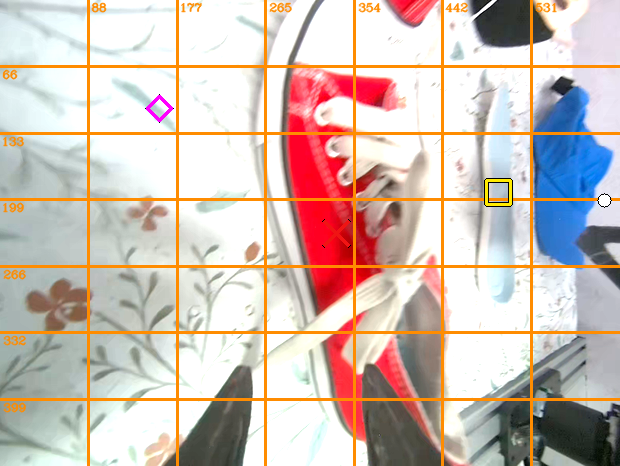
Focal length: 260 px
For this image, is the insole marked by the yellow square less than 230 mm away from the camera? No
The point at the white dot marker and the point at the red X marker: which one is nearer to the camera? The point at the red X marker
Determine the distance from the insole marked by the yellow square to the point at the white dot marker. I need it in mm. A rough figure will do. 460 mm
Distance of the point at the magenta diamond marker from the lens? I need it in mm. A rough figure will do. 119 mm
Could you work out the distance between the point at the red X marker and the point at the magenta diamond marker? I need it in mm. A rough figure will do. 99 mm
